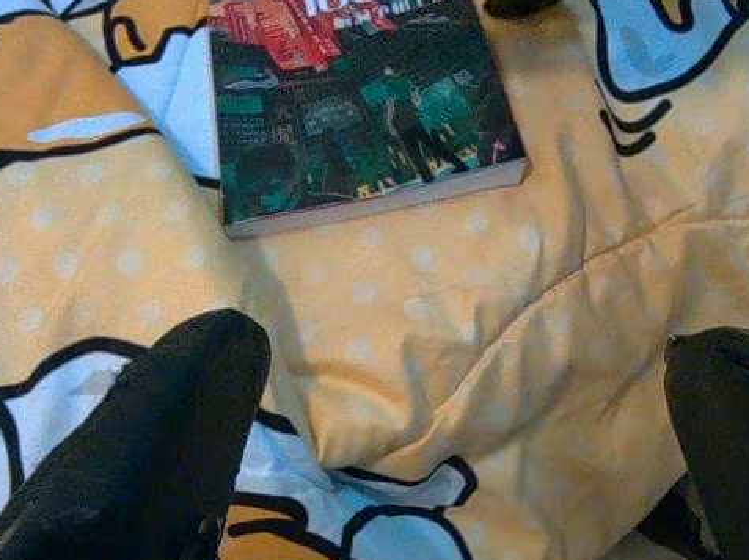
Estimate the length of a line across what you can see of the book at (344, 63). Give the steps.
Real span ≈ 14.0 cm
Endpoints: (214, 90), (485, 34)
Span in pixels = √((485 − 214)² + (90 − 34)²) = 277 px
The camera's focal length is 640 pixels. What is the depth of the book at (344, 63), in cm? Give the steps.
Depth = focal length × real span ÷ span in pixels = 640 × 14.0 ÷ 277 = 32.3 cm
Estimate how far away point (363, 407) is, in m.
0.261
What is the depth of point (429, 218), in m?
0.290
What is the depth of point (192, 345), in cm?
8.4
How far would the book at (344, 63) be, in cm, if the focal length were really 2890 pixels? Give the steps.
Depth = focal length × real span ÷ span in pixels = 2890 × 14.0 ÷ 277 = 146.1 cm
